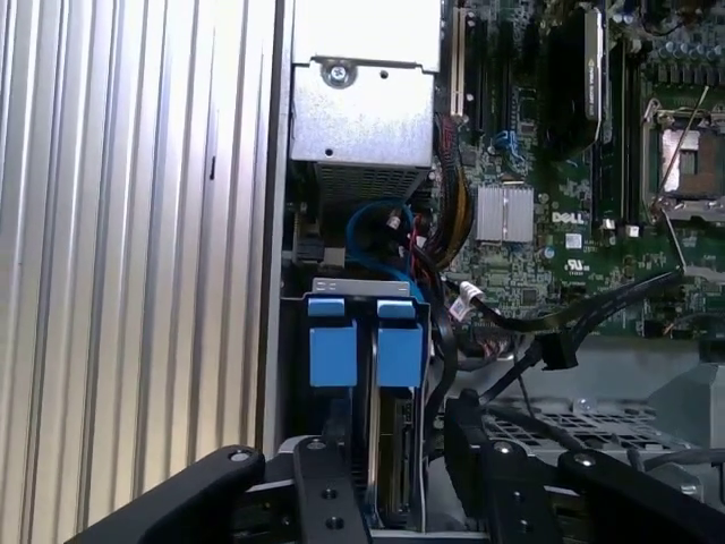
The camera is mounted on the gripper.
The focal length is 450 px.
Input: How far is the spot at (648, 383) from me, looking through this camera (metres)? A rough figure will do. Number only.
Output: 0.36
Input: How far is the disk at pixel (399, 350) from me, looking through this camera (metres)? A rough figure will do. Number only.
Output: 0.20
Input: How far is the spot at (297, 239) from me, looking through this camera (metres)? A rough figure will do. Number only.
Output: 0.21
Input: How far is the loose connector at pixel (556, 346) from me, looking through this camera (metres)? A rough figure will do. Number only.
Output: 0.17
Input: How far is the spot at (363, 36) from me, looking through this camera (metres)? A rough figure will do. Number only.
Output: 0.20
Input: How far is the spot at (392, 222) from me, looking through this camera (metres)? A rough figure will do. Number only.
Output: 0.27
